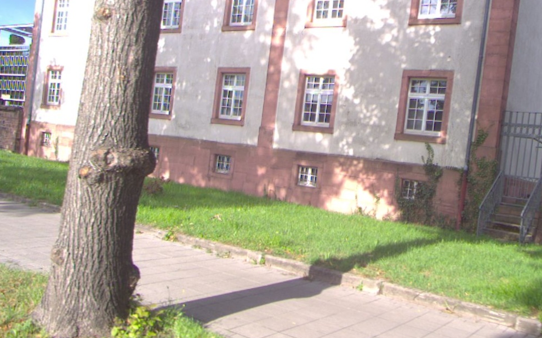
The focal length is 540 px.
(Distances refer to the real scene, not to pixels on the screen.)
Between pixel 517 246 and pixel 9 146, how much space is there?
25.4 m

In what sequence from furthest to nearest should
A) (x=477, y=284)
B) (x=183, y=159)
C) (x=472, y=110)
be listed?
1. (x=183, y=159)
2. (x=472, y=110)
3. (x=477, y=284)

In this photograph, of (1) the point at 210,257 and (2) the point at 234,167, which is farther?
(2) the point at 234,167

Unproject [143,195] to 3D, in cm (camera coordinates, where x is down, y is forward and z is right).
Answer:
(18, 400, -90)

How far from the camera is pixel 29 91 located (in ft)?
92.3

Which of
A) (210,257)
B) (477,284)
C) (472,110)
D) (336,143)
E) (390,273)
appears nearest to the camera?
(477,284)

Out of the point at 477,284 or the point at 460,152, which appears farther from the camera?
the point at 460,152

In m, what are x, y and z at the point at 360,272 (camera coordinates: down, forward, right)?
(1.23, 6.57, 1.11)

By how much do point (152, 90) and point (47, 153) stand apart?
2475 centimetres

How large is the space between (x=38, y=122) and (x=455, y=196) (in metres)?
20.9

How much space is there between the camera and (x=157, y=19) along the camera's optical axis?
12.6ft

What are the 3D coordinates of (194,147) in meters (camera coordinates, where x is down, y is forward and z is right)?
(-0.75, 20.84, -2.81)

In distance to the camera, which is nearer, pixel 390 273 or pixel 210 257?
pixel 390 273

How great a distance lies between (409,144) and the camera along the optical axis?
1550 cm

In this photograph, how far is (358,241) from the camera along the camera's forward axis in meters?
8.70

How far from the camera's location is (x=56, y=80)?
88.7 feet

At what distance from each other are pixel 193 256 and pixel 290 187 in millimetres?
10767

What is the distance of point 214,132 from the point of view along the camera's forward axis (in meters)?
20.3

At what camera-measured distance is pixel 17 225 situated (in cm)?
871

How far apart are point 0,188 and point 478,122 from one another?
11.6m

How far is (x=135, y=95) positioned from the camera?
12.3 feet

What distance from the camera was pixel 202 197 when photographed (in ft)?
45.3

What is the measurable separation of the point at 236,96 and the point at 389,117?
6.38 meters
